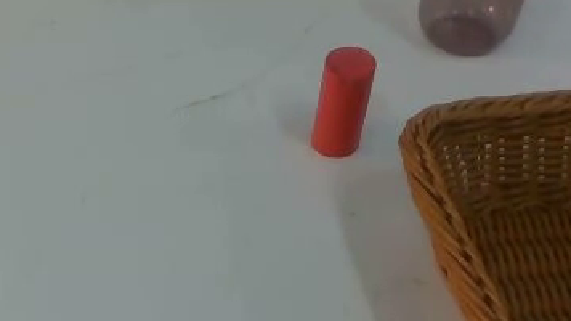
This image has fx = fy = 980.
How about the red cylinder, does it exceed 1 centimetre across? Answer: yep
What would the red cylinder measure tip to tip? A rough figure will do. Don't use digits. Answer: seven centimetres
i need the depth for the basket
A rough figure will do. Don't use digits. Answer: fifty-six centimetres
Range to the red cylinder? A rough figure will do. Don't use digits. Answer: fifty-seven centimetres
